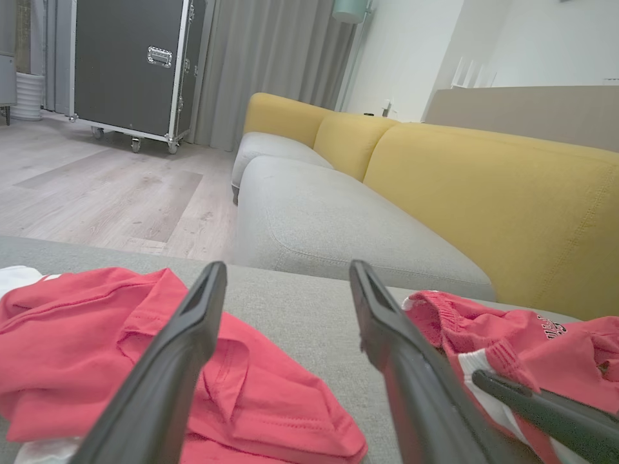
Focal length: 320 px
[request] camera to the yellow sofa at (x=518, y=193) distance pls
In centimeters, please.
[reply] 80 centimeters
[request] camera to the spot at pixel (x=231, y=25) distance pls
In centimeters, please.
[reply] 301 centimeters
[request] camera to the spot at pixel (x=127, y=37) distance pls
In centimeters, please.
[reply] 200 centimeters
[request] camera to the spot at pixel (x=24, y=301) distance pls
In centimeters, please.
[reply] 19 centimeters
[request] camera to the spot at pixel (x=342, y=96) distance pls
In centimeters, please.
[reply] 333 centimeters
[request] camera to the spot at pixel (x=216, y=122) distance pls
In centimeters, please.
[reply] 328 centimeters
